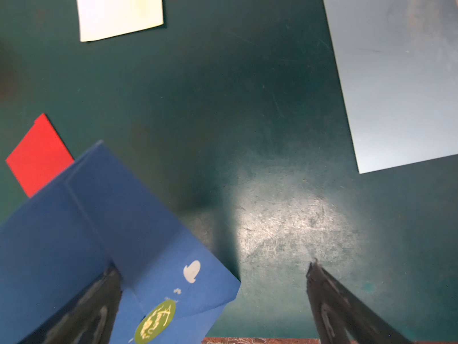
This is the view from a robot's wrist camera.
> Is the sticker seen at [156, 321] positioned less than 0.1m from the arm's fingertips?
Yes
